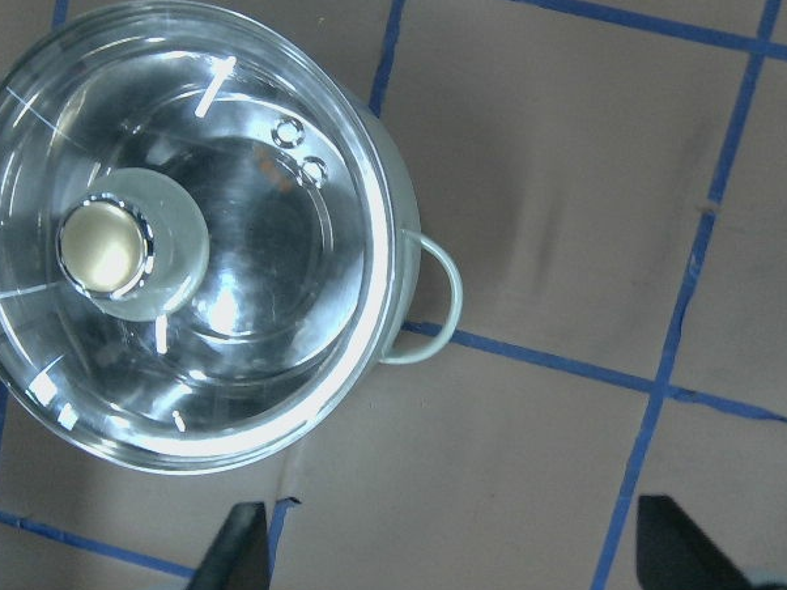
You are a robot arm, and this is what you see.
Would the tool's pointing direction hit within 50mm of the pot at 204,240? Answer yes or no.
no
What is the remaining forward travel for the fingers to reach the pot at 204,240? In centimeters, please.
The axial distance from the jaws to the pot at 204,240 is 13.1cm.
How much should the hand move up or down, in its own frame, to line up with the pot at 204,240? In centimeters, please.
The gripper's vertical error to the pot at 204,240, expressed in its own frame, is 6.8cm up.
